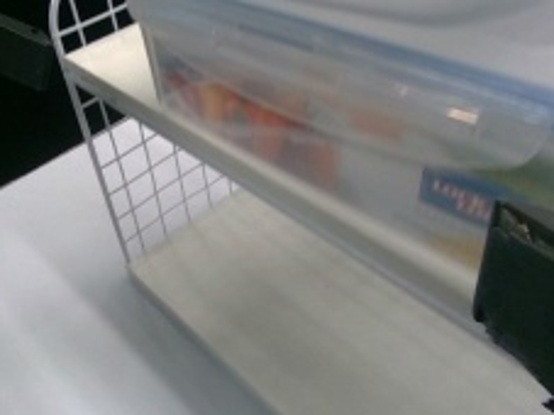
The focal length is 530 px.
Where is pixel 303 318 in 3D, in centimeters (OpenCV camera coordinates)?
(1.7, 7.8, 38.6)

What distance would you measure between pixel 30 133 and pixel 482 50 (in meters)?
0.687

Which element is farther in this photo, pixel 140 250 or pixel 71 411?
pixel 140 250

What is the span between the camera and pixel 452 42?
139 mm

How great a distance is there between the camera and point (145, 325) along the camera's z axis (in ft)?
1.320

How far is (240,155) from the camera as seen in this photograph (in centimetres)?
21.7

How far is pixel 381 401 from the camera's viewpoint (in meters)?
0.342

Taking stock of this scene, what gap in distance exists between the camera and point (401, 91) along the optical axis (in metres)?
0.140

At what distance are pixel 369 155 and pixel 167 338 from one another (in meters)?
0.281

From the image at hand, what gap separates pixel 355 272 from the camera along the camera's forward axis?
41.5 centimetres

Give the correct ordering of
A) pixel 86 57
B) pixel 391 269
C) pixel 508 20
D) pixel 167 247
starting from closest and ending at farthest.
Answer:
pixel 508 20, pixel 391 269, pixel 86 57, pixel 167 247

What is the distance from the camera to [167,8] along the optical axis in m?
0.189

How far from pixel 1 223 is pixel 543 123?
496 millimetres

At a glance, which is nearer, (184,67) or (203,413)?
(184,67)

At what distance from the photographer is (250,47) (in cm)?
16.9

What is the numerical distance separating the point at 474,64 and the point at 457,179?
0.031 metres

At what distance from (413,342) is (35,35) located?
297 mm

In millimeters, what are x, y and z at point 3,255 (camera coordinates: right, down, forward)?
(-254, 45, 461)

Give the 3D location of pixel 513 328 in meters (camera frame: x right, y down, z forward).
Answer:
(0.037, 0.019, 0.094)

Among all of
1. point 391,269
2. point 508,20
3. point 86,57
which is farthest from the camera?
point 86,57

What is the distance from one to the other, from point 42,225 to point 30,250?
0.104 feet

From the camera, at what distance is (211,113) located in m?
0.216
